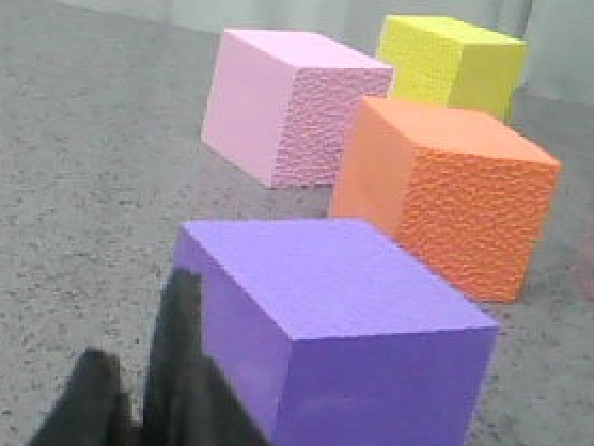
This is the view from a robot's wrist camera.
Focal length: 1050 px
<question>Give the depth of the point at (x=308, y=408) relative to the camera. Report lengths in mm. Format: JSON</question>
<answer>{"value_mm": 241}</answer>
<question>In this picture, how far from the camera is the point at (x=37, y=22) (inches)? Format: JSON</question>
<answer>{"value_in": 27.4}</answer>
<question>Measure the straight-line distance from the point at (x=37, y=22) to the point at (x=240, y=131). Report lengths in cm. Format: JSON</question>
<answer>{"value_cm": 25.7}</answer>
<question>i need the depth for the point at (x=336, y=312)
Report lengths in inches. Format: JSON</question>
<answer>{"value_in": 9.8}</answer>
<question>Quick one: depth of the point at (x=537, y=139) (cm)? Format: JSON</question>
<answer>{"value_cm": 69.3}</answer>
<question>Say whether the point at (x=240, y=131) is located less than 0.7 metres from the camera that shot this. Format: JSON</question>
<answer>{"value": true}</answer>
